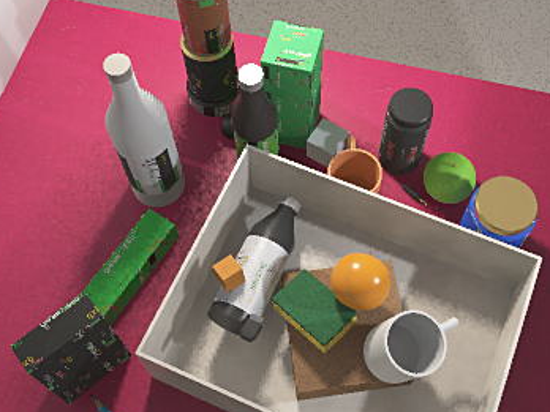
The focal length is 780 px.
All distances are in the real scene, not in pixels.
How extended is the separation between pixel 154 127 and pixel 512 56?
142.1cm

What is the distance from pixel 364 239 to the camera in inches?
43.06

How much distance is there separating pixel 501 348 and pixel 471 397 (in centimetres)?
7.5

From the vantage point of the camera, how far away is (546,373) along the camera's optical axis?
101.3cm

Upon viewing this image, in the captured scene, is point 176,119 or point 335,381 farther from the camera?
point 176,119

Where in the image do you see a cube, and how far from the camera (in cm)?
[326, 142], 111.1 cm

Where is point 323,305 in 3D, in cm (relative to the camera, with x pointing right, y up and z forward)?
(6.0, -12.2, 97.2)

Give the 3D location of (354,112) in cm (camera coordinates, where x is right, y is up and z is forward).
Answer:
(12.2, 14.3, 118.4)

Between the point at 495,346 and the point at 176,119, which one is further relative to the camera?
the point at 176,119

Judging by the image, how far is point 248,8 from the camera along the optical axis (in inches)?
85.70

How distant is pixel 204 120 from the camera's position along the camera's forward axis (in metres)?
1.18

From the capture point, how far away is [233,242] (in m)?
1.10

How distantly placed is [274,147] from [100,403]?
1.305ft

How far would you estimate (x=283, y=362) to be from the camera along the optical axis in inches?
40.40

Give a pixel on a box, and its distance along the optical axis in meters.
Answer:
(71, 349), 0.892 meters

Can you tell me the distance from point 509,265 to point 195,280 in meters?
0.41

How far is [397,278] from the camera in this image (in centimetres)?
106.8

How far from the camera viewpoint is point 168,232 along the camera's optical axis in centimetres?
106.5

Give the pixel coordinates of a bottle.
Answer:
(258, 267)
